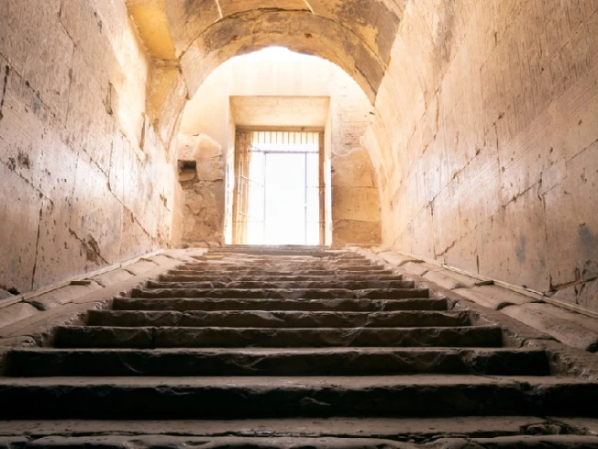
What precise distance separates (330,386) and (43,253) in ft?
7.97

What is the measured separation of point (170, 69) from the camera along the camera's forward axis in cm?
640

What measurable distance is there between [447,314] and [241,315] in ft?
4.18

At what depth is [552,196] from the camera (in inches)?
116

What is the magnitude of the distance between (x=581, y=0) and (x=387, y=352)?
2109mm

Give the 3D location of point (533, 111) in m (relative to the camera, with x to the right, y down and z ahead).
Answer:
(1.50, -0.72, 3.18)

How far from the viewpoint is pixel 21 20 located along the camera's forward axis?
3.13 m

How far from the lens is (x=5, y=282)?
9.79ft

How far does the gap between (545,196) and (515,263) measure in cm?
59

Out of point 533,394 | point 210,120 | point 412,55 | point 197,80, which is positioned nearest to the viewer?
point 533,394

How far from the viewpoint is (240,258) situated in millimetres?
6105

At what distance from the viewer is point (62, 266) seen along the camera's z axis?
3.75 m

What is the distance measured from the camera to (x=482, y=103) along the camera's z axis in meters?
4.01

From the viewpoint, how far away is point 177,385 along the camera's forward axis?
80.7 inches

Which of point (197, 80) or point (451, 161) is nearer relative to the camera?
point (451, 161)

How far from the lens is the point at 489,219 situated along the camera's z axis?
3884mm

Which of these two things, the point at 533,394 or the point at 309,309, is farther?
the point at 309,309

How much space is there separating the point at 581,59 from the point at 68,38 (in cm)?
358

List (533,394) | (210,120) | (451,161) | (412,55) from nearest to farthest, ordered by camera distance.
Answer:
1. (533,394)
2. (451,161)
3. (412,55)
4. (210,120)

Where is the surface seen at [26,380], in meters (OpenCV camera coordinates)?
(-1.19, 0.68, 2.13)

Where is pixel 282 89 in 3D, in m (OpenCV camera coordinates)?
(-0.33, -2.80, 10.22)

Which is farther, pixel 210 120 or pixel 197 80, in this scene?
pixel 210 120

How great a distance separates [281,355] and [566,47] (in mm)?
2316
